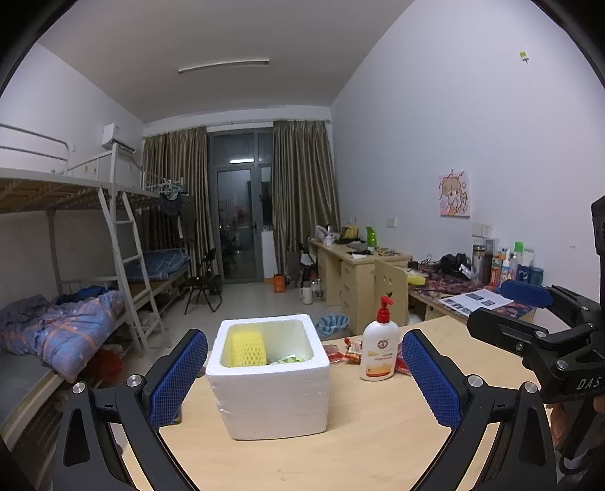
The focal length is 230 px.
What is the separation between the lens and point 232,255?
12.680ft

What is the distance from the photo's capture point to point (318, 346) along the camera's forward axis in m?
0.346

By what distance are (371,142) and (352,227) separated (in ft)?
3.815

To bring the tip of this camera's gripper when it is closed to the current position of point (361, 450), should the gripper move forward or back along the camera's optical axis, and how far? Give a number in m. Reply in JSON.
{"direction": "forward", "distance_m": 0.149}

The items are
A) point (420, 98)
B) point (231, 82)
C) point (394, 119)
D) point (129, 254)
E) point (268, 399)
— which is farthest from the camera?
point (129, 254)

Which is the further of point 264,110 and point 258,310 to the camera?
point 264,110

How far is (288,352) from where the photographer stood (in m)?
0.453

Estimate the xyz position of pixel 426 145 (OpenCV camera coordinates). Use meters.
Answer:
(0.963, -0.927, 1.486)

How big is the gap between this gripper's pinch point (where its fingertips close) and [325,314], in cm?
255.2

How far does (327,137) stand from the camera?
359.8 cm

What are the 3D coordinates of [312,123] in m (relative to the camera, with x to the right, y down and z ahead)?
(0.144, -2.422, 3.519)

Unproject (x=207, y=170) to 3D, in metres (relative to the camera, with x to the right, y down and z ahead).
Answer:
(-1.622, -1.564, 3.465)

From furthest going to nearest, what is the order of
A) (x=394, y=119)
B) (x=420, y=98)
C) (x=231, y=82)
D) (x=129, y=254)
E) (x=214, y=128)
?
(x=214, y=128) > (x=129, y=254) > (x=231, y=82) > (x=394, y=119) > (x=420, y=98)

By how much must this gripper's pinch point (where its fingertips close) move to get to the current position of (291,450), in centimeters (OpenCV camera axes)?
(-2.1, 27.4, 16.1)

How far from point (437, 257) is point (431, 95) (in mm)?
1291

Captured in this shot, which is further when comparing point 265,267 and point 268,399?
point 265,267

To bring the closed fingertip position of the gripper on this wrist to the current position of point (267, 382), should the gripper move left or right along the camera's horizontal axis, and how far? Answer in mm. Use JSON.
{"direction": "left", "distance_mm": 50}

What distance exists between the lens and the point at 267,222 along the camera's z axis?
3.865 meters

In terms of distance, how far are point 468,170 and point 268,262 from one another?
329.6 cm

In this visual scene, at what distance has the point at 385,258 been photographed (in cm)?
184.1

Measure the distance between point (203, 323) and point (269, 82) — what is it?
3.399 m

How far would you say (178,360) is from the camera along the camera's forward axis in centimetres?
7.9

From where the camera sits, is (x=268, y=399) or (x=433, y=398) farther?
(x=268, y=399)

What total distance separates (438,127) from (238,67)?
253.9 centimetres

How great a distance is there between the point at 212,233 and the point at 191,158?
1352mm

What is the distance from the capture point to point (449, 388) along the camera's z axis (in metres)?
0.064

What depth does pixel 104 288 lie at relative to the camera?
55.23 inches
